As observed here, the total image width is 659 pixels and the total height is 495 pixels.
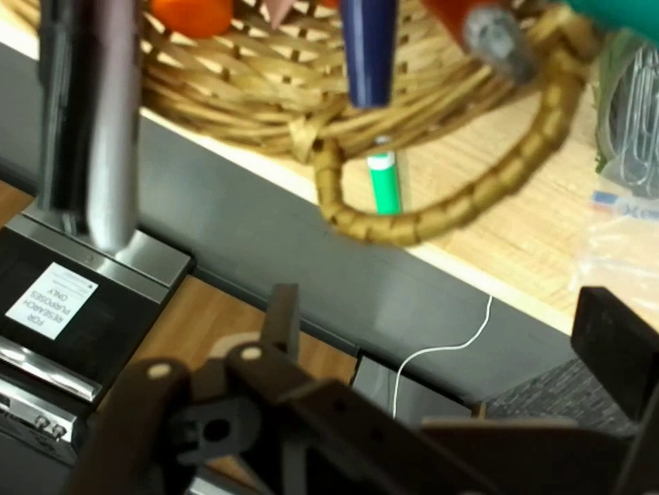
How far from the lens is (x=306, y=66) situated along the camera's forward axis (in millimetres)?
119

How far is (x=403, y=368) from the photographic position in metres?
2.502

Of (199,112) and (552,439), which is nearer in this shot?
(552,439)

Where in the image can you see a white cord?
(443, 348)

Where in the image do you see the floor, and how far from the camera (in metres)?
[344, 302], 2.252 metres

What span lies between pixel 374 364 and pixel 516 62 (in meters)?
2.481

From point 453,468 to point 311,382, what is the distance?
3.4 centimetres

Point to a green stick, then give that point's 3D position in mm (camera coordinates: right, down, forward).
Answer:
(386,185), at (31, -33, 271)

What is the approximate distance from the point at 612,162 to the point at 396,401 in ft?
7.853

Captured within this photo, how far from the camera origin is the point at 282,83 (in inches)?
4.72

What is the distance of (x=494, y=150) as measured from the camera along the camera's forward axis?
24.1cm

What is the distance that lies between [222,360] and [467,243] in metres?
0.214

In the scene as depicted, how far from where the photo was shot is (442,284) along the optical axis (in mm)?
1915

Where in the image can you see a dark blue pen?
(369, 54)

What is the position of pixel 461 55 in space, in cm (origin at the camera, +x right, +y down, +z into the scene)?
(2.4, -3.5, 9.2)

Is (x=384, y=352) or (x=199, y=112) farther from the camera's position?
(x=384, y=352)

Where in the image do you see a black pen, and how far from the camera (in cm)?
(65,124), 10.6 cm

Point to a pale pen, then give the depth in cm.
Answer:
[113,137], 10.9 cm

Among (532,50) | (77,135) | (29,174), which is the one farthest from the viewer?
(29,174)

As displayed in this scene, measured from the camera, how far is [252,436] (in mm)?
115

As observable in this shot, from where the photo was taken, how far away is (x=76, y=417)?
187.7cm

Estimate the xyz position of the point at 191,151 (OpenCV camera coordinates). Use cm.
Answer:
(-49.9, -34.8, 184.7)

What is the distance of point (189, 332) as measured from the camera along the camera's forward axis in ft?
7.273
